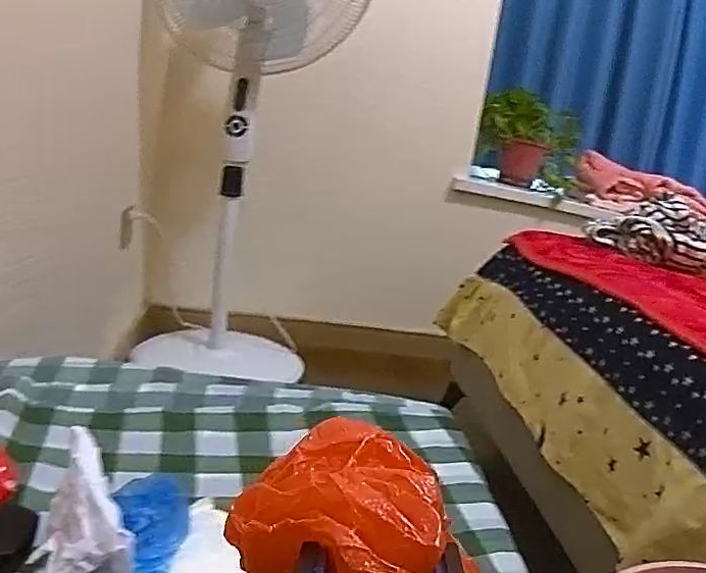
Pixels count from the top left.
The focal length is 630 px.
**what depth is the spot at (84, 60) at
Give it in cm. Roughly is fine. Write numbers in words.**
Eighty-two centimetres

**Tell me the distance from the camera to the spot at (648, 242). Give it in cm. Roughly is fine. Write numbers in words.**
Ninety-four centimetres

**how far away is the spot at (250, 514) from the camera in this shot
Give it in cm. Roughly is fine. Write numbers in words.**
Twelve centimetres

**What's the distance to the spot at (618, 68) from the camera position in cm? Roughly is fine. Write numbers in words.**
Two hundred eighteen centimetres

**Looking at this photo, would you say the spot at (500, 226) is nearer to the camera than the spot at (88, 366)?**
No

